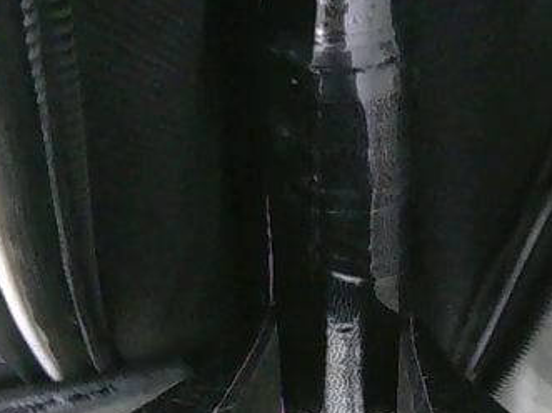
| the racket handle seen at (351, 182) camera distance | 11.6cm |
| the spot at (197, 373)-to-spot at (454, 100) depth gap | 2.5cm |
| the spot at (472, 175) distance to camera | 13.3cm |
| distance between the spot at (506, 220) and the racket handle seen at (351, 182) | 3.8cm |
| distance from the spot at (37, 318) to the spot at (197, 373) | 2.5cm |
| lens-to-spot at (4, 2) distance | 6.6cm |
